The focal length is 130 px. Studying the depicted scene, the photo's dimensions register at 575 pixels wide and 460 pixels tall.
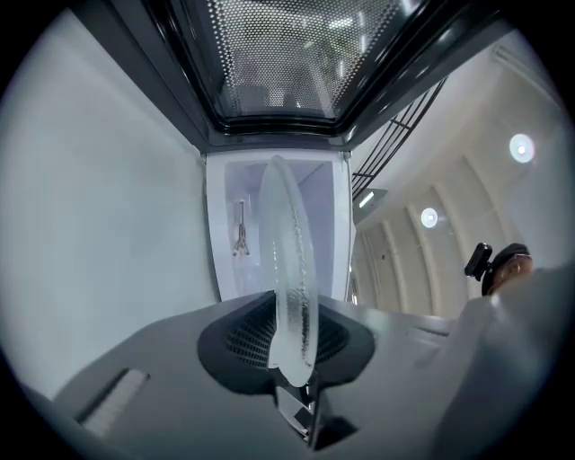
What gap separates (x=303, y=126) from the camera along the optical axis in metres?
0.146

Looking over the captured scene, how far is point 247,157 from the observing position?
0.193 m

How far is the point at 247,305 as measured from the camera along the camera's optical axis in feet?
0.280

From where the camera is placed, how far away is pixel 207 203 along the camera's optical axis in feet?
0.651

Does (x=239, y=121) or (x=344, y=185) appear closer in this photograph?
(x=239, y=121)

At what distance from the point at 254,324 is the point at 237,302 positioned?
0.81 inches

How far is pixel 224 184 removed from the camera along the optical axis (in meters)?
0.198

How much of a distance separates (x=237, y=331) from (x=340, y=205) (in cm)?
21.3

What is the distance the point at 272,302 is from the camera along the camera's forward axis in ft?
0.329

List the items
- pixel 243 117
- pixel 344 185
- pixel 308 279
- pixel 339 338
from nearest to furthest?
pixel 339 338 < pixel 308 279 < pixel 243 117 < pixel 344 185

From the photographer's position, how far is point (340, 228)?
216 millimetres

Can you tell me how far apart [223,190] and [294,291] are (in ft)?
0.594

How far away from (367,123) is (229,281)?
11.70 inches

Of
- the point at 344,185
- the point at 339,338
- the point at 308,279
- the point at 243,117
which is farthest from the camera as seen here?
the point at 344,185

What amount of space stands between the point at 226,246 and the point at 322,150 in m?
0.221

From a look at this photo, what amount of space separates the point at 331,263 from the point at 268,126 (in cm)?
23.4

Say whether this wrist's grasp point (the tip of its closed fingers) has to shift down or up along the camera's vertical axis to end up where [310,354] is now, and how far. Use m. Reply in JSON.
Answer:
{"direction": "down", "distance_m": 0.037}

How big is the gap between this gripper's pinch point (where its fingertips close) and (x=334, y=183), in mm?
177

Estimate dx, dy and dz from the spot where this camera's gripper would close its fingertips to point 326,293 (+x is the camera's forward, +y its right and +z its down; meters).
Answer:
(0.135, 0.076, 0.073)

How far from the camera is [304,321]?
3.39 inches

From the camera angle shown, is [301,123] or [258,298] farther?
[301,123]

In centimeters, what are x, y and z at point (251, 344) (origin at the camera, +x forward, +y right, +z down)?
(7.5, -2.2, 7.9)

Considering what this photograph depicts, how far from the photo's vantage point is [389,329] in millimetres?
47

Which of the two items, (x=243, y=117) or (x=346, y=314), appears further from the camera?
(x=243, y=117)

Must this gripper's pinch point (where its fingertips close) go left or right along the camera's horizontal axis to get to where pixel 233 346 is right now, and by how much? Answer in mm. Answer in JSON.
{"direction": "left", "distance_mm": 36}

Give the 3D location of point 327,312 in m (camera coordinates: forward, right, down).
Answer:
(0.077, 0.028, 0.053)

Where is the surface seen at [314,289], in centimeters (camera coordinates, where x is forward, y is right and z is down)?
(9.0, 2.2, 4.3)
